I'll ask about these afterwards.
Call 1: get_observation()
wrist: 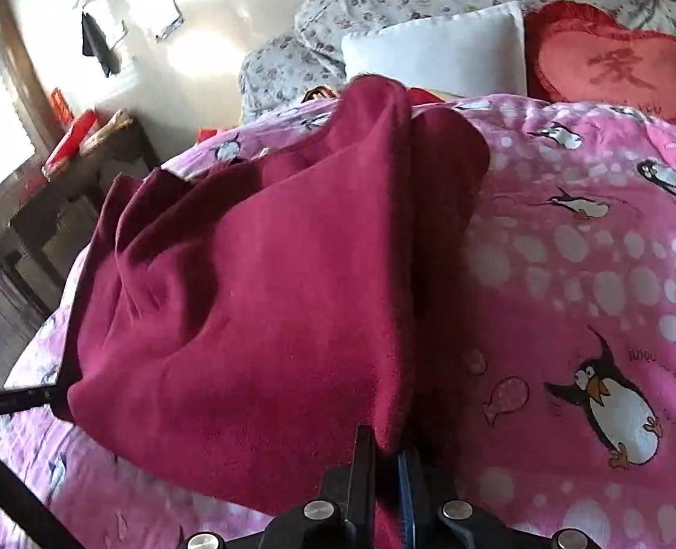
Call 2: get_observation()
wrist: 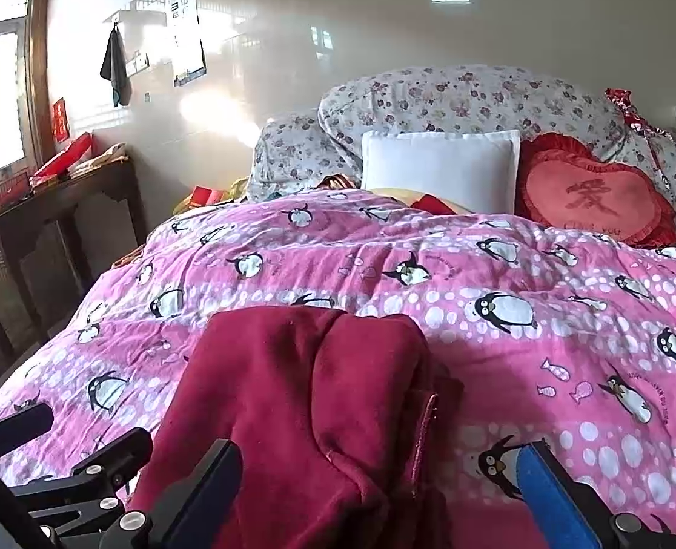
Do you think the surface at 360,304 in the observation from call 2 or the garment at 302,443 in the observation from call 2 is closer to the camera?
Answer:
the garment at 302,443 in the observation from call 2
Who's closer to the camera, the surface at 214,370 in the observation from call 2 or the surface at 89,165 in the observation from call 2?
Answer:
the surface at 214,370 in the observation from call 2
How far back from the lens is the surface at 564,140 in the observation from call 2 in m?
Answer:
0.793m
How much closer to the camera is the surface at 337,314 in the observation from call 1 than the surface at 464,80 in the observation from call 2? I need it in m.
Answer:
0.746m
